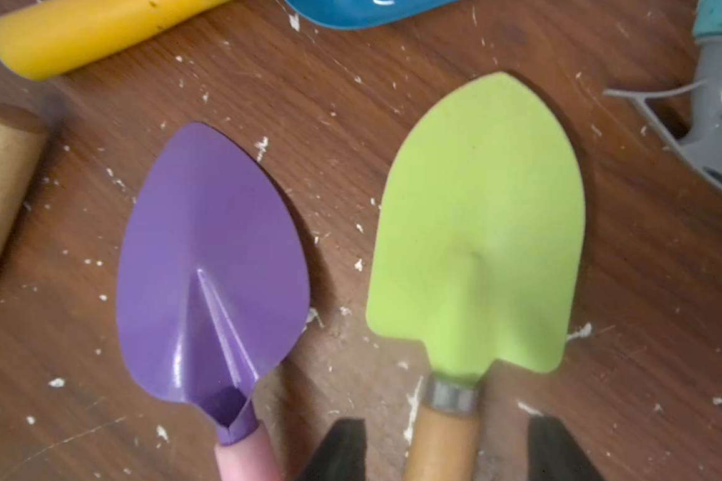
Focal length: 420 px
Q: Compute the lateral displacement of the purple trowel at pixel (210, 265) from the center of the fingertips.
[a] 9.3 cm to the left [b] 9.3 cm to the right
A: a
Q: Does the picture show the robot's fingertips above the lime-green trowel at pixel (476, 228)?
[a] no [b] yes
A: a
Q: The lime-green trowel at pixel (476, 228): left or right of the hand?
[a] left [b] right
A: b
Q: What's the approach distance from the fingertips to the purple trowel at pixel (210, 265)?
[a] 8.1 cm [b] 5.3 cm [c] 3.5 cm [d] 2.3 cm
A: a
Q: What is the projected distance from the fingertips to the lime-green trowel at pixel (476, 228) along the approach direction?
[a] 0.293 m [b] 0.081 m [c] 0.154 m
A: b
